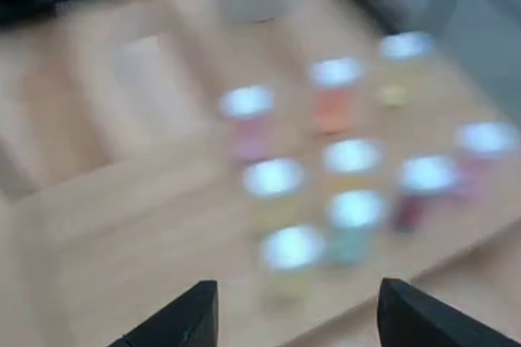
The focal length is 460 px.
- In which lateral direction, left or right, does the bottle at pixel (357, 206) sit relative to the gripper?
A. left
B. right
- B.
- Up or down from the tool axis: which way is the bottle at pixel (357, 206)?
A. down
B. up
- A.
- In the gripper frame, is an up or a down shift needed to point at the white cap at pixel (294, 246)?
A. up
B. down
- B.
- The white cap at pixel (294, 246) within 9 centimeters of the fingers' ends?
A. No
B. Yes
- A.
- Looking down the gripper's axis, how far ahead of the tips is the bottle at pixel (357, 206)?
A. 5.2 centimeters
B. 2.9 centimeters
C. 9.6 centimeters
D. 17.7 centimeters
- D.
